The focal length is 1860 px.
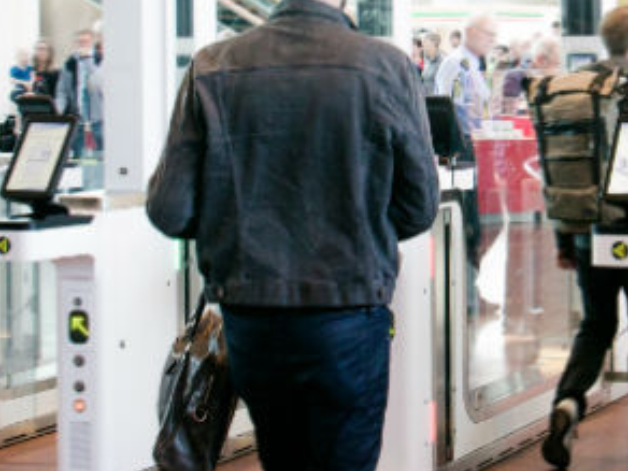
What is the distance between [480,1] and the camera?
78.5 feet

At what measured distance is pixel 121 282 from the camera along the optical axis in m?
5.85

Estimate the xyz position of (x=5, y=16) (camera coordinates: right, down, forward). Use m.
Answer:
(-2.66, -1.89, 16.34)

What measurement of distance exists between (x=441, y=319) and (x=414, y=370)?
291 millimetres

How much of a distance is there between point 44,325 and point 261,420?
410 centimetres

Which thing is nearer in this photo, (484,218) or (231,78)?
(231,78)

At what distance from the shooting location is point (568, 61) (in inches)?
278

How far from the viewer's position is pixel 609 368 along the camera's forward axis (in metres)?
7.52

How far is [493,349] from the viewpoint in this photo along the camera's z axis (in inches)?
262

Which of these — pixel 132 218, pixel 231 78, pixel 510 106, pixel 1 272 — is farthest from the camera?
pixel 510 106

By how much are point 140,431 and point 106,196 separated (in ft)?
2.50

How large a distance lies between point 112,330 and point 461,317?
1.17 m

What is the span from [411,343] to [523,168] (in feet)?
6.52

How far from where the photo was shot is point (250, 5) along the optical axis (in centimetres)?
1658

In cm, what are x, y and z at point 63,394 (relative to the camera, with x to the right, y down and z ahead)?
(-78, 49, 582)

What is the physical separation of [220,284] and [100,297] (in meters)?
2.58

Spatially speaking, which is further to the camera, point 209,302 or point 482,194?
point 482,194

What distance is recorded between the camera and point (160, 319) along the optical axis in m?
6.06

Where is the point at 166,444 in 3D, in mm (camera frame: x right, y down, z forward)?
(-269, 382, 3421)

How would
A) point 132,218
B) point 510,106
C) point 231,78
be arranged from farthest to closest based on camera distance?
point 510,106
point 132,218
point 231,78

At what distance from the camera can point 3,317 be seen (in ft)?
23.1

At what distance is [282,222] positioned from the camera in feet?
10.4

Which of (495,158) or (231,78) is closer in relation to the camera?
(231,78)
